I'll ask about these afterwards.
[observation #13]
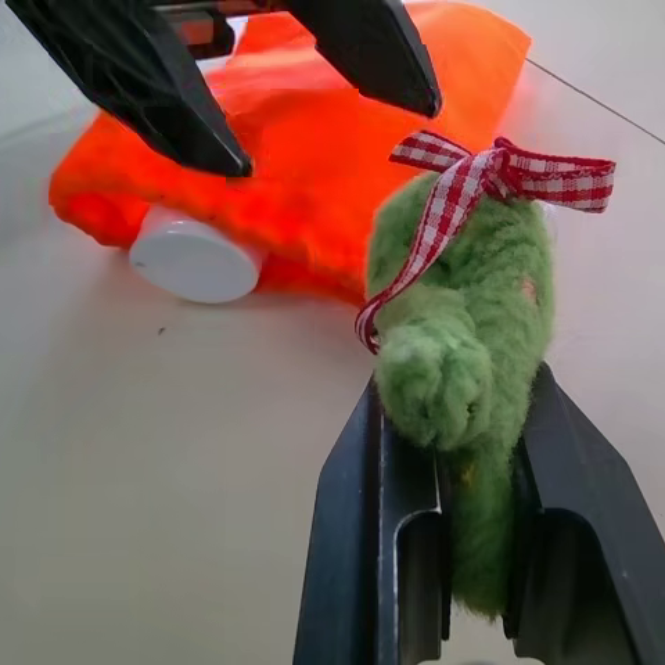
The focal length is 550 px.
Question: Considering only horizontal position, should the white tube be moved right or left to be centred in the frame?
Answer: right

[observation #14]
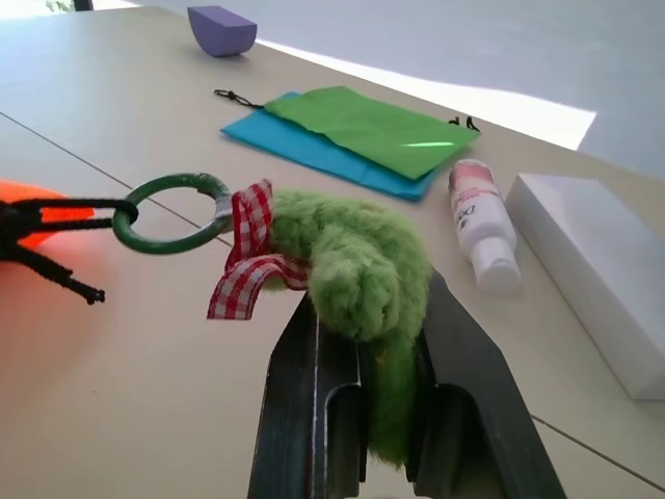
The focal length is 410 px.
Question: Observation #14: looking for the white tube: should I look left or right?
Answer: right

